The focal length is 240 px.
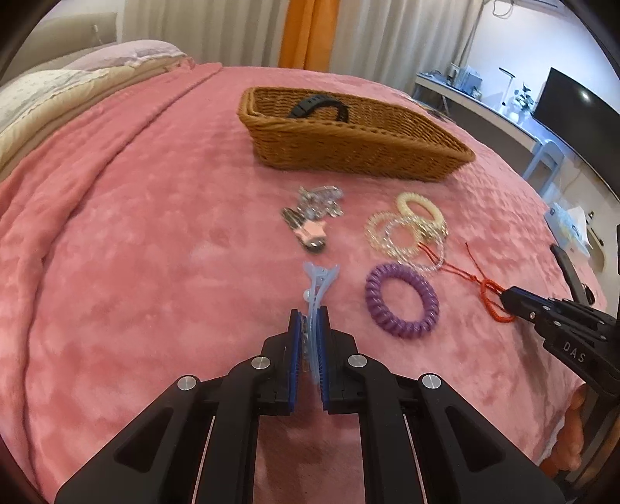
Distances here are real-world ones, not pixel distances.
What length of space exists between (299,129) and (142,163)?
7.39 inches

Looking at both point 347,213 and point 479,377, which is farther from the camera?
point 347,213

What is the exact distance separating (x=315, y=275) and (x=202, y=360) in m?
0.08

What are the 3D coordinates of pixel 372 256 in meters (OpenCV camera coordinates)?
(0.046, 0.000, 0.170)

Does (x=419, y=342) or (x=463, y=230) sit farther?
(x=463, y=230)

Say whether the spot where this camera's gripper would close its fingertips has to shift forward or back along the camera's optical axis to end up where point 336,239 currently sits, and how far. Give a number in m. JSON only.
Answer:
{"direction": "forward", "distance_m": 0.045}

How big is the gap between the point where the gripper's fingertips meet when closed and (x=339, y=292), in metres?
0.03

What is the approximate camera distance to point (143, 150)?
0.23 m

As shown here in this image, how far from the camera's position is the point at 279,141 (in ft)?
0.64

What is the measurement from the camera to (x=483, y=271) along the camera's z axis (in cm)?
18.1

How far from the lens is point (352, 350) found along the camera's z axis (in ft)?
0.27

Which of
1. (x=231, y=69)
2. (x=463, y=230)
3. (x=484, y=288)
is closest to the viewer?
(x=484, y=288)

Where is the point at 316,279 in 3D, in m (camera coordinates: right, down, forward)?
(0.004, 0.014, 0.142)

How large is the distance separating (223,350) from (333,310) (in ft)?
0.21

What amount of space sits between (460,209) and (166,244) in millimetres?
308

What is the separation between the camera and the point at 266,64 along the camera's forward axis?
1422 millimetres

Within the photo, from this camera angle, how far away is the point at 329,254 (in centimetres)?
16.4

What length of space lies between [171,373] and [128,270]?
0.255 feet

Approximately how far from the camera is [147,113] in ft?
0.98

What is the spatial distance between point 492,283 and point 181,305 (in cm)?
24.2

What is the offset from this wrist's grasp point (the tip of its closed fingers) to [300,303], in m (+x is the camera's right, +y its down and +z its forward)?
(-0.005, -0.008, 0.006)

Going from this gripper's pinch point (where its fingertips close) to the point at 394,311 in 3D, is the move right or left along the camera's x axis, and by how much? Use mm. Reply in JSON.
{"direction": "right", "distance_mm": 53}

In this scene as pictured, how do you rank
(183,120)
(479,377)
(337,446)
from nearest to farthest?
(337,446), (479,377), (183,120)

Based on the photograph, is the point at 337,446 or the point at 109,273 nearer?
the point at 337,446

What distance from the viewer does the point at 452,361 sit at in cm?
12.2

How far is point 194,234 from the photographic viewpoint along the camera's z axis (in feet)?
0.51

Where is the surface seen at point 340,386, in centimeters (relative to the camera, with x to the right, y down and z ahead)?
(1.0, 4.0, 6.6)
